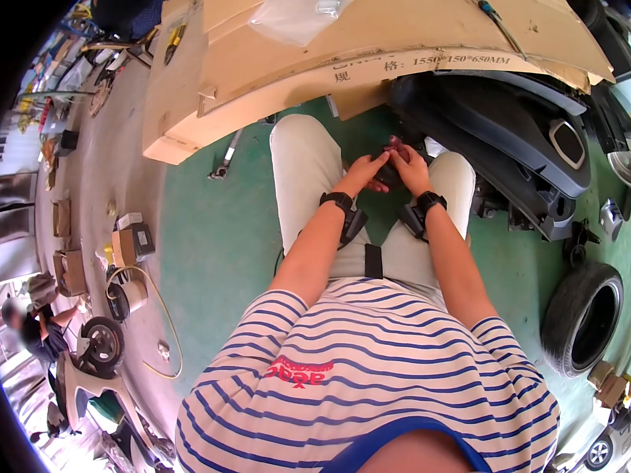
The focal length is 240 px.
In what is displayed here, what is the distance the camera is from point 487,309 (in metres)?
0.272

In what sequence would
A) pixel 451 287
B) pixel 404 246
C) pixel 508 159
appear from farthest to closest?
1. pixel 508 159
2. pixel 404 246
3. pixel 451 287

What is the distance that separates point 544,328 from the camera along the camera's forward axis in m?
0.720

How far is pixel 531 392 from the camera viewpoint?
122 millimetres

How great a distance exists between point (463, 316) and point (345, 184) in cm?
31.7

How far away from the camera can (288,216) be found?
0.487 metres

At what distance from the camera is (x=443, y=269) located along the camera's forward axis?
375 mm

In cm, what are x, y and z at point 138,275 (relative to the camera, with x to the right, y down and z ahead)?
(-106.7, 20.1, 115.0)

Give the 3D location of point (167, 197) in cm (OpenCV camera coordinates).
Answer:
(-72.3, -19.9, 101.0)

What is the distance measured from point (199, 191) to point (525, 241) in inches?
57.05

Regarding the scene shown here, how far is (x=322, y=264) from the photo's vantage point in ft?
1.193

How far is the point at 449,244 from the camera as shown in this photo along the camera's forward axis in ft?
1.251

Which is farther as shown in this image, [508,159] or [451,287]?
[508,159]

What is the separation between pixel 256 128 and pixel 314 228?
73.4cm

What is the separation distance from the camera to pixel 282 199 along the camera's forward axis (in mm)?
488

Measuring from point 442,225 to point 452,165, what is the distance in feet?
0.627

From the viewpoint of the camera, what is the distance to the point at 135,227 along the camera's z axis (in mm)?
958

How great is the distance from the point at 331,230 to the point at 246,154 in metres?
0.710

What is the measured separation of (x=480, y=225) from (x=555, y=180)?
0.355 m

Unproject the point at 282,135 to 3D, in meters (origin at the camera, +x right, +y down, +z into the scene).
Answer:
(-0.073, -0.210, 0.474)

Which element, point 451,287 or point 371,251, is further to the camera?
point 371,251

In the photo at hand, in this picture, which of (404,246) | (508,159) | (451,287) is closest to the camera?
(451,287)

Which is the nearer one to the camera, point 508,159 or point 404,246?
point 404,246
